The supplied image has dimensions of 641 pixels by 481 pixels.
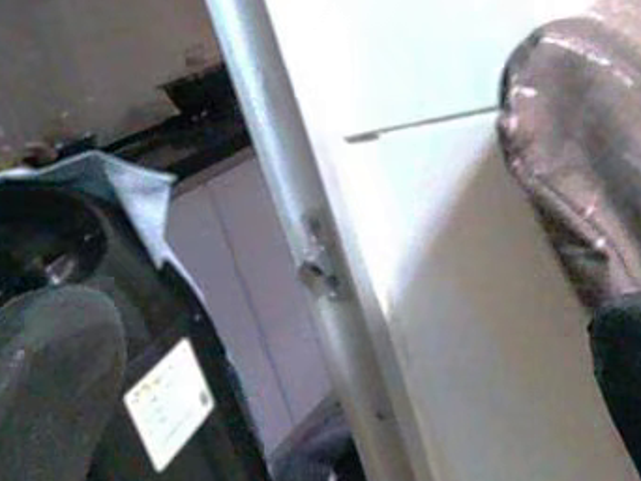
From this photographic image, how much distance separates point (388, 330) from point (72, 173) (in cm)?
21.1

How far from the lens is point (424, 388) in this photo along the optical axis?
480 mm

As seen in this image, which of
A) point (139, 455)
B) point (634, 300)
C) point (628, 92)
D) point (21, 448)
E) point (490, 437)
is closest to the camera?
point (21, 448)

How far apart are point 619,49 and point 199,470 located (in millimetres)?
300

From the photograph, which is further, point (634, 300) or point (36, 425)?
point (634, 300)

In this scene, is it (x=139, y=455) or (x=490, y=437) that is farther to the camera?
(x=490, y=437)

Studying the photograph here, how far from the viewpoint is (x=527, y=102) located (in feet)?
0.817

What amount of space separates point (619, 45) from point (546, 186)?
50mm

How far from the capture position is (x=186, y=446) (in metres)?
0.410

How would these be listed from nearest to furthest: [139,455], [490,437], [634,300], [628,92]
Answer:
[634,300] < [628,92] < [139,455] < [490,437]

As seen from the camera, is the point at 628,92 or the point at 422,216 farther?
the point at 422,216

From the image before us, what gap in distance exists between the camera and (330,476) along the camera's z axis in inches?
30.73

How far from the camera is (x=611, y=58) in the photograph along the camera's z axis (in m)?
0.245

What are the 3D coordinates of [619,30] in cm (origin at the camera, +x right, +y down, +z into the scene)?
(9.8, -6.9, 25.4)

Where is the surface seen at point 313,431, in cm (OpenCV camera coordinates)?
(-0.8, 21.3, 84.9)

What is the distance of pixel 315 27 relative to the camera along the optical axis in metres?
0.414

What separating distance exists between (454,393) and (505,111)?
259 mm

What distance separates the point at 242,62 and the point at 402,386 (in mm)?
222

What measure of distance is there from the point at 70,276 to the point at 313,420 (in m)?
0.519

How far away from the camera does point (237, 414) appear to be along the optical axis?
1.506 ft

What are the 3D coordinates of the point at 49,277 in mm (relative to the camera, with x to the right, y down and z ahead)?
(-149, 21, 415)

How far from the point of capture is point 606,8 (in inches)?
13.00

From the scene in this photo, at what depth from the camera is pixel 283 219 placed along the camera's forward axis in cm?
46.7
